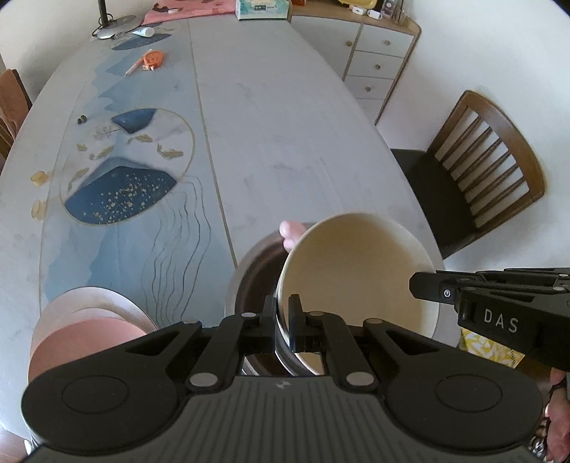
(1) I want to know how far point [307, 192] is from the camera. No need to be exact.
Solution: 37 centimetres
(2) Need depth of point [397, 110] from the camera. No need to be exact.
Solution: 116 centimetres
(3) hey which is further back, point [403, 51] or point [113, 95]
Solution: Point [403, 51]
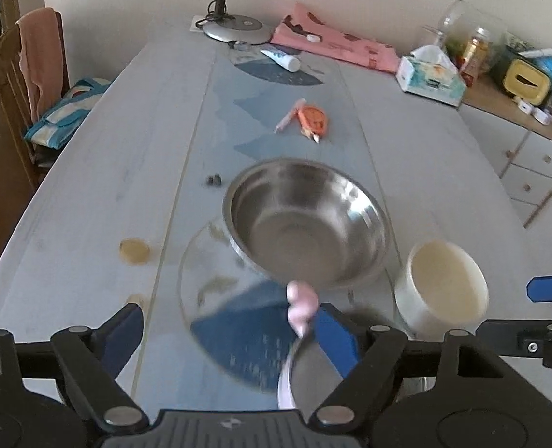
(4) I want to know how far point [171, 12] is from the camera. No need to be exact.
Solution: 97 centimetres
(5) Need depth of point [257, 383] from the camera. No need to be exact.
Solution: 32 centimetres
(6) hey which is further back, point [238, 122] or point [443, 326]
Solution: Point [238, 122]
